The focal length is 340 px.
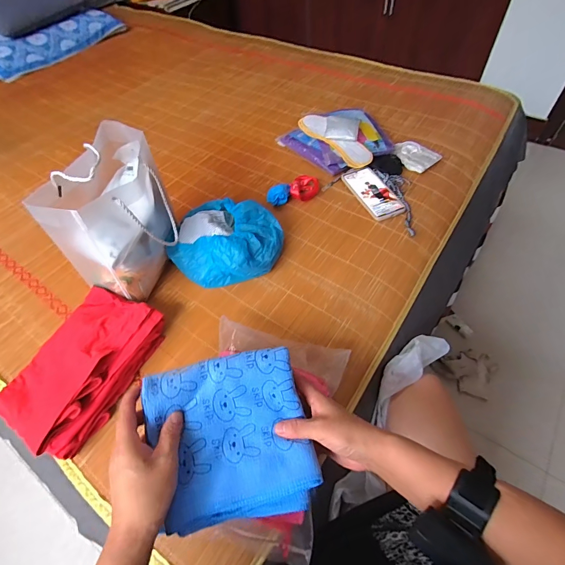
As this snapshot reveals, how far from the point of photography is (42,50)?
141.4 cm

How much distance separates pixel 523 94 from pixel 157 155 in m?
1.862

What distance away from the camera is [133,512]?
12.40 inches

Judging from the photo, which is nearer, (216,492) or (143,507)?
(143,507)

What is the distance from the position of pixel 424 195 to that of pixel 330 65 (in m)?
0.814

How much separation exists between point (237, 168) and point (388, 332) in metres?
0.568

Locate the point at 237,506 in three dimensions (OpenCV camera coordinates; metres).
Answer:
(-0.050, 0.248, 0.380)

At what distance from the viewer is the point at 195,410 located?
40.5cm

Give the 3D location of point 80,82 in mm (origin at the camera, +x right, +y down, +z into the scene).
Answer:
(-783, -777, 1330)

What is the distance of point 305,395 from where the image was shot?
1.414 feet

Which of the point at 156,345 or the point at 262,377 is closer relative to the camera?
the point at 262,377

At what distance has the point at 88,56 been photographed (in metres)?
1.467

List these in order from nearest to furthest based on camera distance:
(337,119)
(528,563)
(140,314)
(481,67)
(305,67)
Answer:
(528,563) → (140,314) → (337,119) → (305,67) → (481,67)

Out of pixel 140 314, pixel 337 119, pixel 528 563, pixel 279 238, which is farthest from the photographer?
pixel 337 119

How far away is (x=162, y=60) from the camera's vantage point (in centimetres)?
141.4

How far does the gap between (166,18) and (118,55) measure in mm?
353

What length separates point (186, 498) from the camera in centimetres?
37.5

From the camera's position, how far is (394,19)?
180.1cm

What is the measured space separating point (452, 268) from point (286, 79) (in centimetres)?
90.2

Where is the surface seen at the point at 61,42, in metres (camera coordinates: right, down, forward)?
(-0.937, -1.020, 1.455)

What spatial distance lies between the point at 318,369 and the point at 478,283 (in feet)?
4.072

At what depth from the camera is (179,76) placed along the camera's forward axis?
4.285 feet
